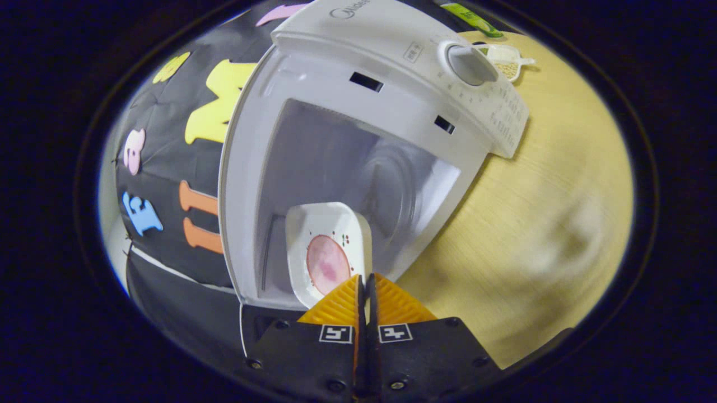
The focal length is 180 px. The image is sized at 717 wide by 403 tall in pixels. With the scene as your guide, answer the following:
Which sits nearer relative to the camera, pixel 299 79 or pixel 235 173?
pixel 299 79

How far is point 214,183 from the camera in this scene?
0.459 m

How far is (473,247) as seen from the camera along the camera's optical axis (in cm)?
18.6

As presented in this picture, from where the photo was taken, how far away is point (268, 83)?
0.248 feet

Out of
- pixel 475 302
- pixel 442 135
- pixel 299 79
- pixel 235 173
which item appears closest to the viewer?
pixel 299 79

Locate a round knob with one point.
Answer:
(469, 64)

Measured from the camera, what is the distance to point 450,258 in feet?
0.695

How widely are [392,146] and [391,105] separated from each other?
190mm

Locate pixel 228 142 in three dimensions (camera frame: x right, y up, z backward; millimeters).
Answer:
(-89, 48, -91)

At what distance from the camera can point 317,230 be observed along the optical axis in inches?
7.65

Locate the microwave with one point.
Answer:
[358,129]

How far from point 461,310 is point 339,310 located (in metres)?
0.182

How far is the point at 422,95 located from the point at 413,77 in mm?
24

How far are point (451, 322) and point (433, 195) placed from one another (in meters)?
0.171

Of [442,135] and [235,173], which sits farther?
[442,135]

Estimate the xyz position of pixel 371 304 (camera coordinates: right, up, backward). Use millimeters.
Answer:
(7, -69, -95)

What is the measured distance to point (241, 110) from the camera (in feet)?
0.265

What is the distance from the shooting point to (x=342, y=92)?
0.307 feet

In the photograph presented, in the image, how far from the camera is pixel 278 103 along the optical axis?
3.44 inches

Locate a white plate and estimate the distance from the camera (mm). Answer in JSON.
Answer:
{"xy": [327, 252], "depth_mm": 184}
